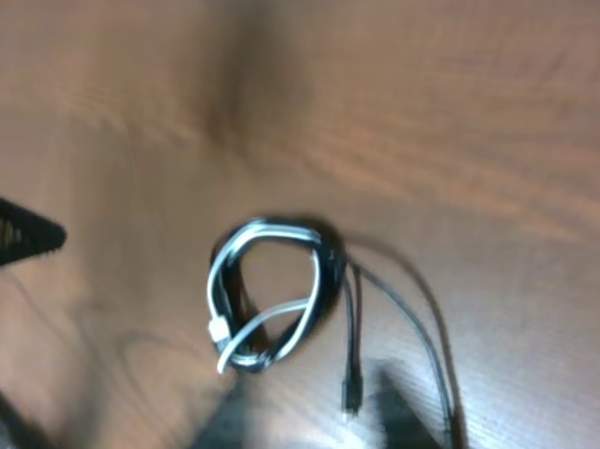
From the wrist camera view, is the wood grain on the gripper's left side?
No.
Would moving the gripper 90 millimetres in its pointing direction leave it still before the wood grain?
Yes.
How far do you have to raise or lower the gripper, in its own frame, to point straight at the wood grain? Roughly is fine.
That's 19 millimetres up, gripper frame.
